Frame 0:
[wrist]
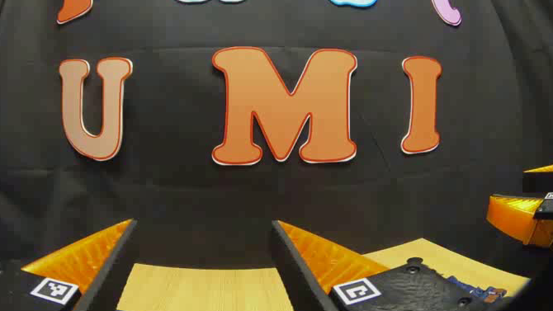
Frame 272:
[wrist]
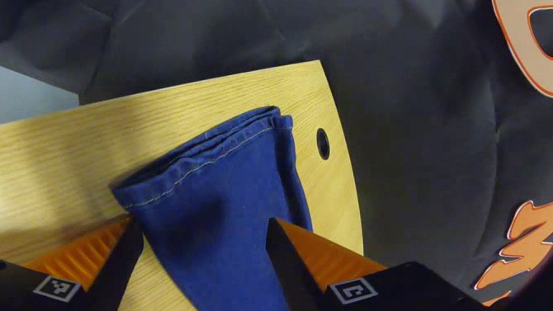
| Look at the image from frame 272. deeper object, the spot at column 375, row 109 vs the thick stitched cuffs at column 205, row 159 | the spot at column 375, row 109 |
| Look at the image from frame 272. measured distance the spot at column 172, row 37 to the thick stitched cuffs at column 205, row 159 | 0.50 m |
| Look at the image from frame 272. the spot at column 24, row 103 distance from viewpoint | 0.56 m |
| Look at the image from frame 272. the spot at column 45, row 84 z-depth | 0.62 m |
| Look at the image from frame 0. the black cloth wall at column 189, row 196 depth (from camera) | 0.68 m |
